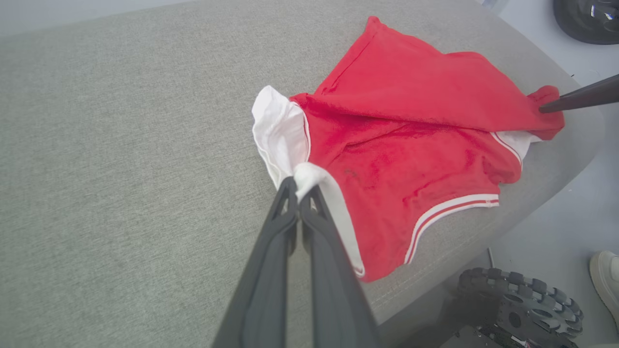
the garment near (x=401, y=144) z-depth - 0.263 metres
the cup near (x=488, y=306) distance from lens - not in view
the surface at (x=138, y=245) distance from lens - 0.187 metres
